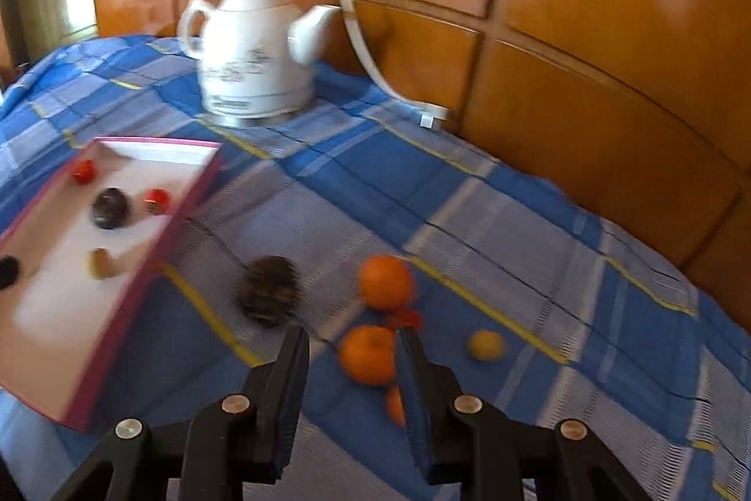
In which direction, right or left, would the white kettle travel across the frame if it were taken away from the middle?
left
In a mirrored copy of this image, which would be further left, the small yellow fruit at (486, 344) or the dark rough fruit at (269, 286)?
the small yellow fruit
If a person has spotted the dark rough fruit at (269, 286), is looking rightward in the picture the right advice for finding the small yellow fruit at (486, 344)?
yes
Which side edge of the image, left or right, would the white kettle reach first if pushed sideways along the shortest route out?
left
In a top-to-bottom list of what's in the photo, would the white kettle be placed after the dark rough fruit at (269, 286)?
no
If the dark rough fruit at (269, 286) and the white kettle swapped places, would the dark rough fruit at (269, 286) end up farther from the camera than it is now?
yes
